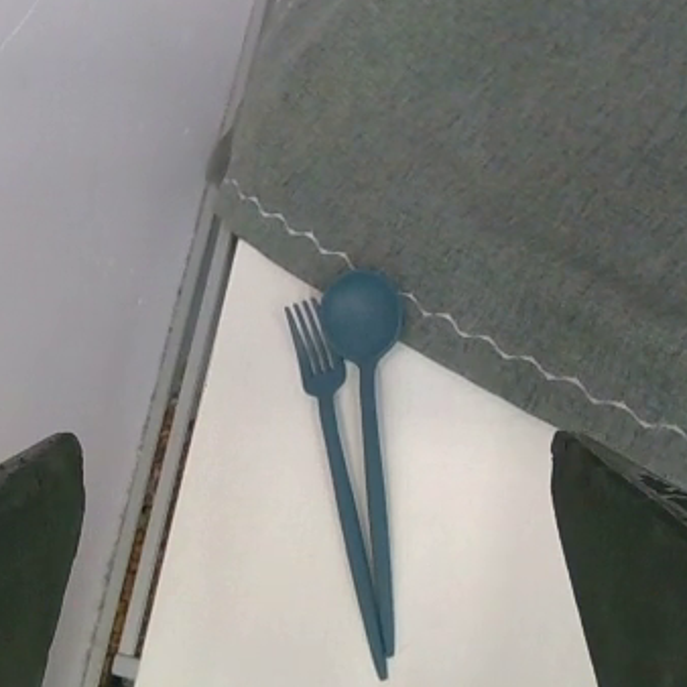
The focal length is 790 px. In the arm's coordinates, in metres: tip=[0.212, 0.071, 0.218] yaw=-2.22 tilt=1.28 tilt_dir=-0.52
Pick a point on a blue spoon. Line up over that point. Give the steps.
Blue spoon: at (364, 305)
Going straight down, the gripper lands at: (524, 565)
Gap right in the picture ≈ -0.058 m
Gap up in the picture ≈ 0.121 m
Picture right, in the arm's axes = (cos(yaw), sin(yaw)) = (cos(-2.22), sin(-2.22)) = (-0.605, -0.797)
Picture up, in the arm's axes = (-sin(yaw), cos(yaw)) = (0.797, -0.605)
Move = gap right · picture right + gap up · picture up = -0.058 · (-0.605, -0.797) + 0.121 · (0.797, -0.605) = (0.132, -0.027) m
New position = tip + move = (0.212, 0.071) + (0.132, -0.027) = (0.344, 0.044) m
Distance to move = √(0.132² + (-0.027)²) = 0.135 m
Already lined up (within 0.02 m)? 0.135 ≥ 0.02, so no
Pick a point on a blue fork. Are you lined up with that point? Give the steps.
Blue fork: at (324, 370)
Going straight down, the gripper lands at: (524, 565)
Gap right in the picture ≈ -0.087 m
Gap up in the picture ≈ 0.098 m
Picture right, in the arm's axes = (cos(yaw), sin(yaw)) = (cos(-2.22), sin(-2.22)) = (-0.605, -0.797)
Picture up, in the arm's axes = (-sin(yaw), cos(yaw)) = (0.797, -0.605)
Move = gap right · picture right + gap up · picture up = -0.087 · (-0.605, -0.797) + 0.098 · (0.797, -0.605) = (0.131, 0.010) m
New position = tip + move = (0.212, 0.071) + (0.131, 0.010) = (0.343, 0.081) m
Distance to move = √(0.131² + 0.010²) = 0.131 m
Lined up (within 0.02 m)? 0.131 ≥ 0.02, so no
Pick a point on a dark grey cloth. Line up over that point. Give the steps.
Dark grey cloth: at (635, 112)
Going straight down, the gripper lands at: (524, 565)
Gap right in the picture ≈ 0.074 m
Gap up in the picture ≈ 0.205 m
Picture right, in the arm's axes = (cos(yaw), sin(yaw)) = (cos(-2.22), sin(-2.22)) = (-0.605, -0.797)
Picture up, in the arm's axes = (-sin(yaw), cos(yaw)) = (0.797, -0.605)
Move = gap right · picture right + gap up · picture up = 0.074 · (-0.605, -0.797) + 0.205 · (0.797, -0.605) = (0.119, -0.183) m
New position = tip + move = (0.212, 0.071) + (0.119, -0.183) = (0.331, -0.112) m
Distance to move = √(0.119² + (-0.183)²) = 0.218 m
Already lined up (within 0.02 m)? 0.218 ≥ 0.02, so no
